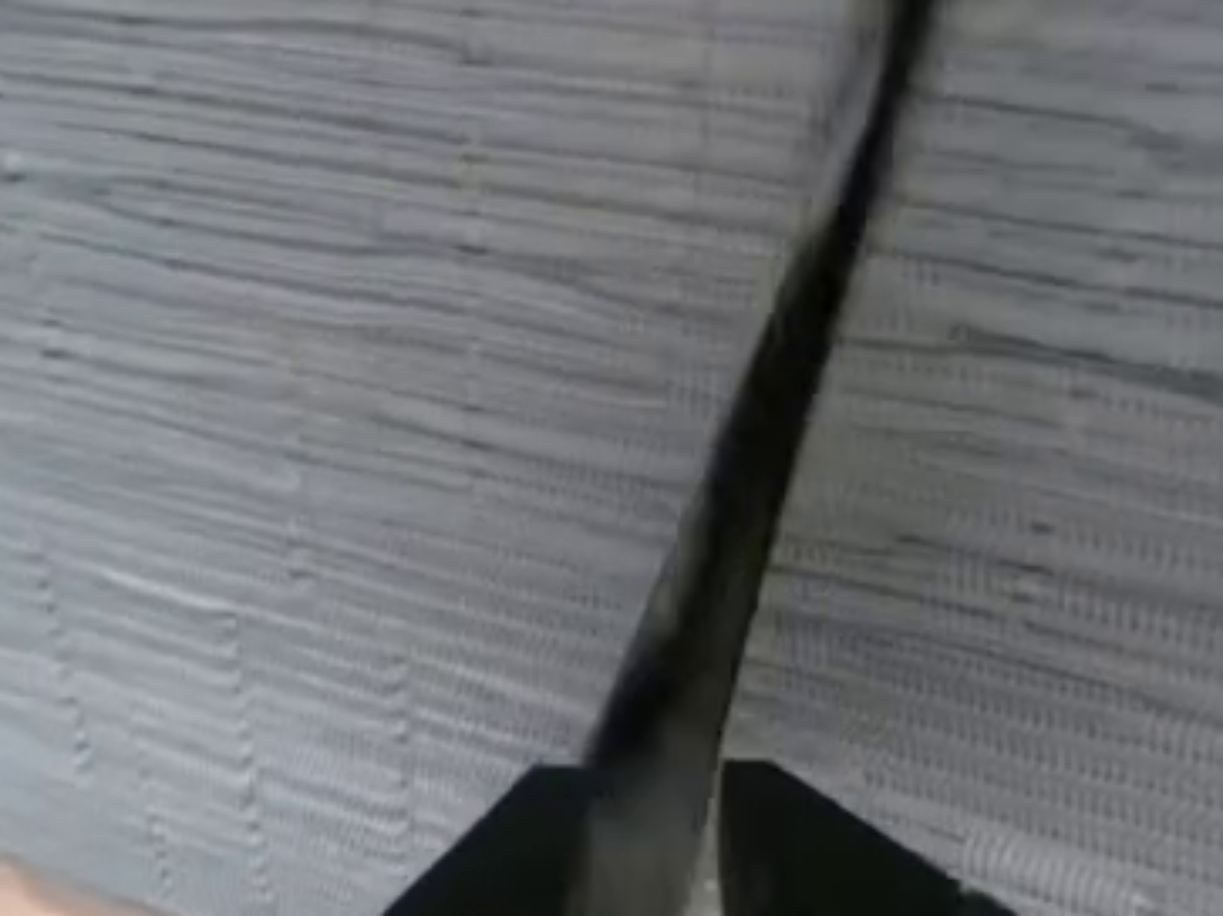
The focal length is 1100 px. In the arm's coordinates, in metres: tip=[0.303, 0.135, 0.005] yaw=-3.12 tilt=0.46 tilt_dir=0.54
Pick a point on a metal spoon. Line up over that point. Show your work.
Metal spoon: at (722, 597)
Spot straight below the gripper: (690, 737)
Gap right in the picture ~ 0.001 m
Gap up in the picture ~ 0.018 m
Picture right, in the arm's axes = (cos(yaw), sin(yaw)) = (cos(-3.12), sin(-3.12)) = (-1.000, -0.022)
Picture up, in the arm's axes = (-sin(yaw), cos(yaw)) = (0.022, -1.000)
Move = gap right * picture right + gap up * picture up = 0.001 * (-1.000, -0.022) + 0.018 * (0.022, -1.000) = (-0.001, -0.018) m
New position = tip + move = (0.303, 0.135) + (-0.001, -0.018) = (0.302, 0.117) m
Length of the move = sqrt((-0.001)**2 + (-0.018)**2) = 0.018 m
Lined up before moving (within 0.02 m)? 0.018 < 0.02, so yes
